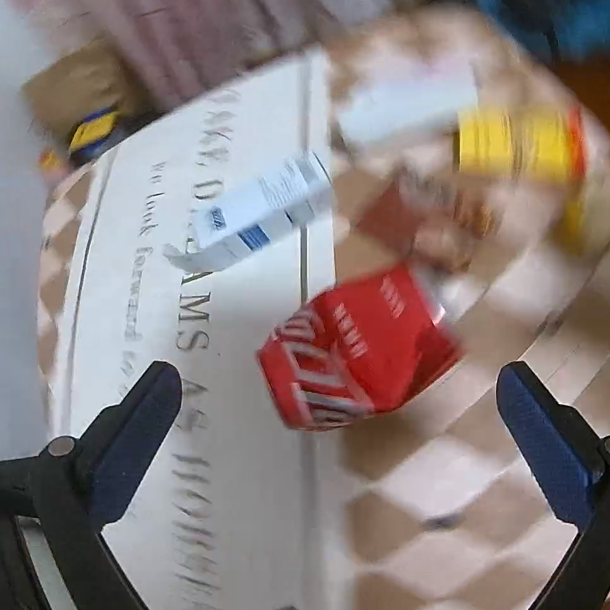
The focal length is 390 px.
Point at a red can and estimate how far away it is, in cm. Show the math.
Location: (362, 351)
Opposite edges: (268, 388), (444, 314)
Span in pixels = √((444 − 268)² + (388 − 314)²) = 191 px
Physical span ≈ 9.2 cm
Distance from the camera = focal length × physical span ÷ span in pixels = 390 × 9.2 ÷ 191 = 18.8 cm
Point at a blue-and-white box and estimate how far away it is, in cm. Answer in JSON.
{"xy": [271, 209], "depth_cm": 26.3}
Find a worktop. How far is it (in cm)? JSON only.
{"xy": [460, 487], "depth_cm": 18.9}
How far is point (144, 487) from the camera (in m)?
0.22
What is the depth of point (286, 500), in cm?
20.4
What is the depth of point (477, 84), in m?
0.31
